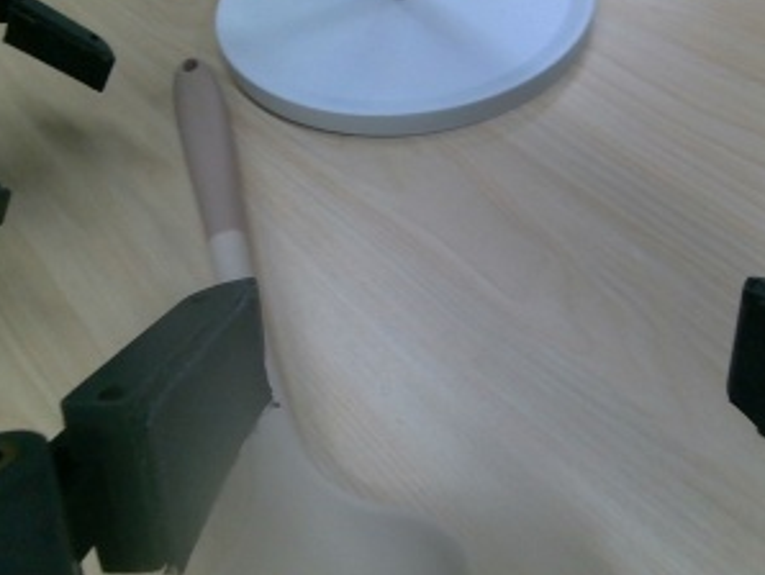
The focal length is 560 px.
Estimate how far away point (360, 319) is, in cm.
20.9
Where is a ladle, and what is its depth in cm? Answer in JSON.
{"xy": [293, 530], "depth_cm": 17.0}
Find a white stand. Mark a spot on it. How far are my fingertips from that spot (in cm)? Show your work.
Where the fingertips would meet: pixel (489, 301), depth ≈ 11.2 cm
White stand: pixel (412, 57), depth ≈ 27.6 cm
Ahead = object depth − fingertip depth = 27.6 − 11.2 = 16.4 cm
Right of the fingertips ≈ -2.6 cm
Down from the fingertips ≈ -11.1 cm
Distance = √(ahead² + right² + down²) = √(16.4² + (-2.6)² + (-11.1)²) = 20.0 cm
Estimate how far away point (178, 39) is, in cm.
31.5
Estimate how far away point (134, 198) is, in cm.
24.9
